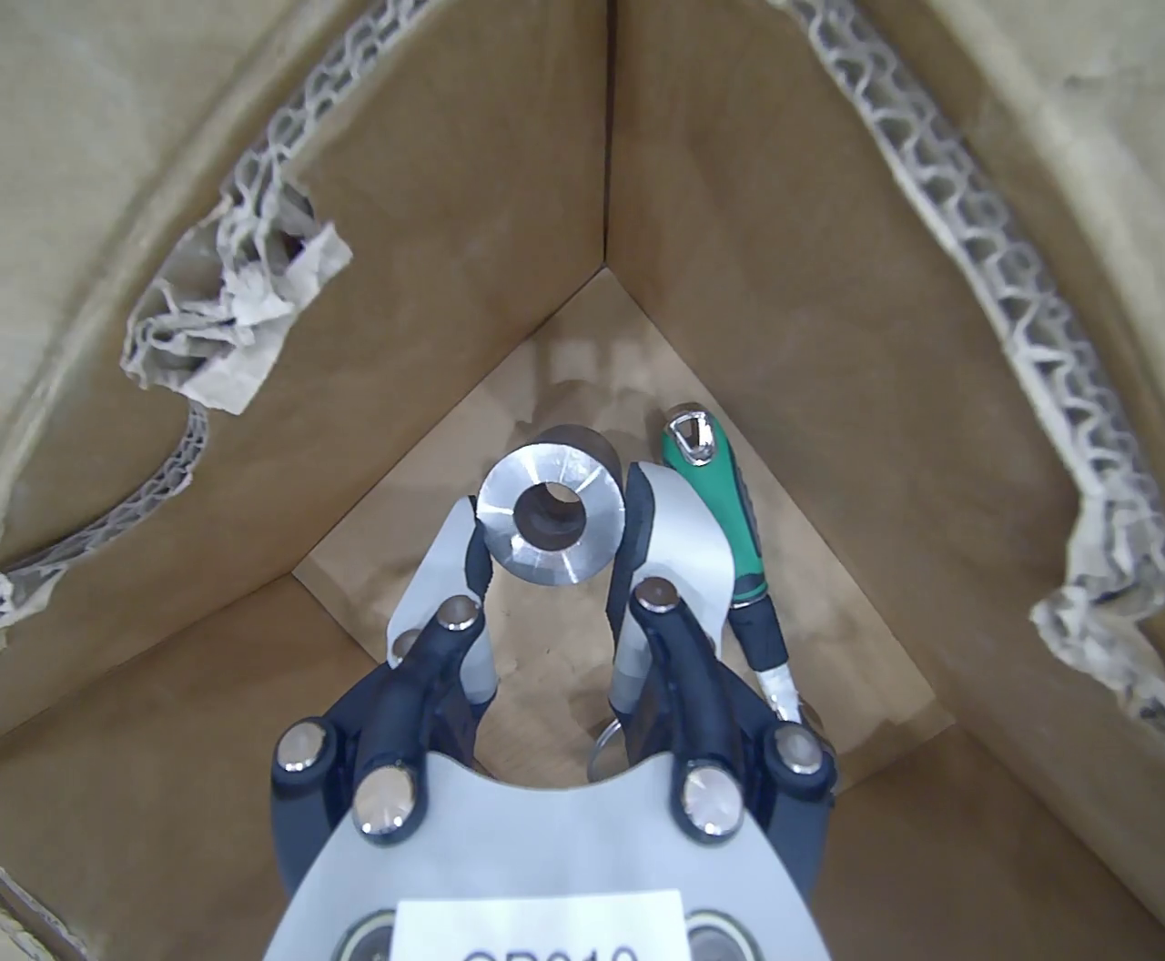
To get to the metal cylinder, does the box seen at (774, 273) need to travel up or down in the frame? down
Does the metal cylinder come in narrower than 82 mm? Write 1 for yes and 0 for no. 1
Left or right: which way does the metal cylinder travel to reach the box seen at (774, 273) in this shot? right
